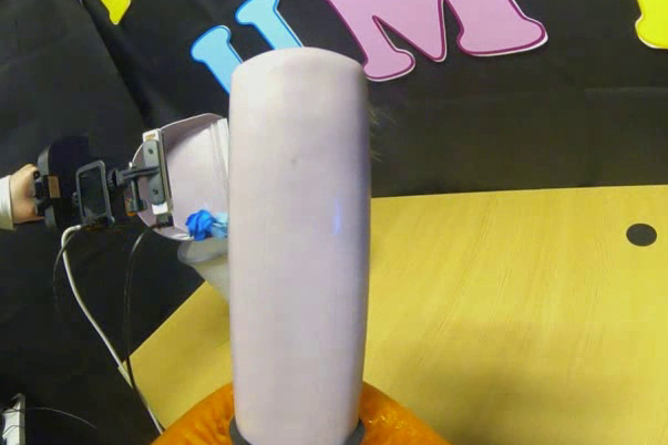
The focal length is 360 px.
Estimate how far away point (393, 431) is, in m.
0.09
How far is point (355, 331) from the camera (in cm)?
8.7
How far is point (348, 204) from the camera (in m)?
0.08
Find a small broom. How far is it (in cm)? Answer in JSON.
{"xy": [297, 258], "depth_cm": 8.3}
